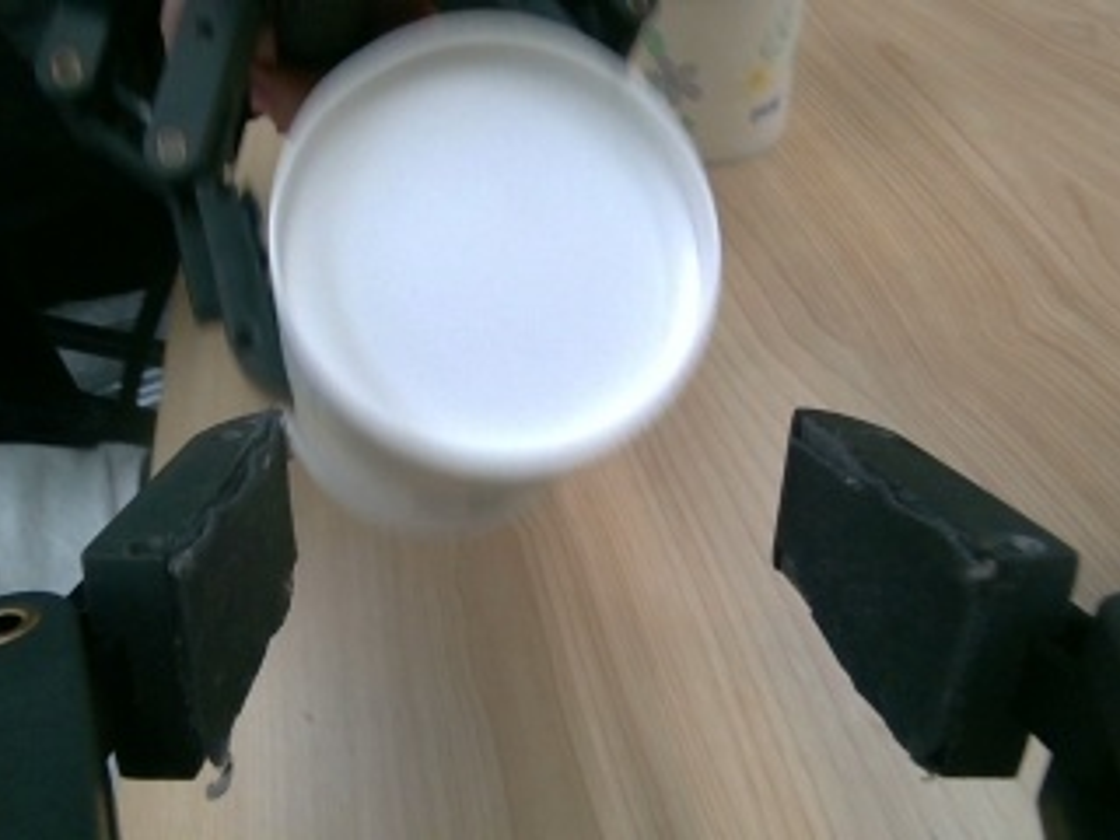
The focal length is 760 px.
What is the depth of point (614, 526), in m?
0.230
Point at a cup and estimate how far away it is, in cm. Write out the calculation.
Position in the image: (715, 43)
Edges: (652, 82), (789, 82)
Size in the image = 789 − 652 = 137 px
True size ≈ 5.1 cm
Distance from the camera = focal length × true size ÷ size in the image = 760 × 5.1 ÷ 137 = 28.3 cm
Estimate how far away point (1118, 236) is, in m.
0.240
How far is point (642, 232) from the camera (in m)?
0.102
